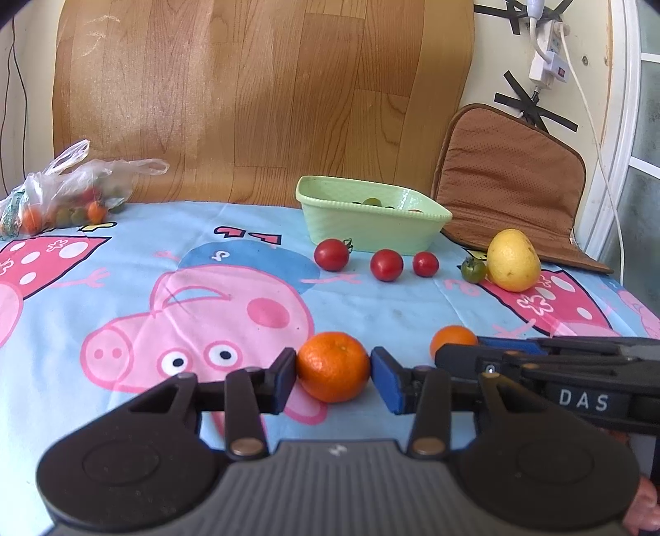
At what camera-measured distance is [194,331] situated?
18.4 cm

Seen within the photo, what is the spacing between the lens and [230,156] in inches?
17.51

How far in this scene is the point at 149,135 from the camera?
40.3cm

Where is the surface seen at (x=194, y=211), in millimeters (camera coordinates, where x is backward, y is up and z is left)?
(-378, 97, 194)

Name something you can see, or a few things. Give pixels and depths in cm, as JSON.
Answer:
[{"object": "pale green basket", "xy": [371, 233], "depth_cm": 30.9}, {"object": "brown cushion", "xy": [512, 182], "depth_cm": 48.1}, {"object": "large yellow citrus", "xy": [512, 260], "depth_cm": 26.3}, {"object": "green tomato", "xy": [473, 268], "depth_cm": 28.6}, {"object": "tangerine", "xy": [332, 361], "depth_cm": 13.5}, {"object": "cartoon-print cloth", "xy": [165, 264], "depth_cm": 24.9}]

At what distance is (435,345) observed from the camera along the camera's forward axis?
0.18 meters

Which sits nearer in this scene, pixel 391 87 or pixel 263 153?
pixel 391 87

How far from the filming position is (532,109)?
1.387 feet

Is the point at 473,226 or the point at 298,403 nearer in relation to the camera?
the point at 298,403

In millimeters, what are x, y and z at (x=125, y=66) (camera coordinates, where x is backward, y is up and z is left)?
(-322, 364, 355)

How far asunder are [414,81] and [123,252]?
45.9 cm

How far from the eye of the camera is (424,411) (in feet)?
0.24

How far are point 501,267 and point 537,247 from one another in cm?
23.2

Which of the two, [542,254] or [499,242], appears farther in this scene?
[542,254]

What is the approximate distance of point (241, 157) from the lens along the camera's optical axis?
0.45 metres

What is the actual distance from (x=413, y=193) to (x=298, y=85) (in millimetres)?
238

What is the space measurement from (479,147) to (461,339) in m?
0.42

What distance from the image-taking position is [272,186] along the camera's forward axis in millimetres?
472
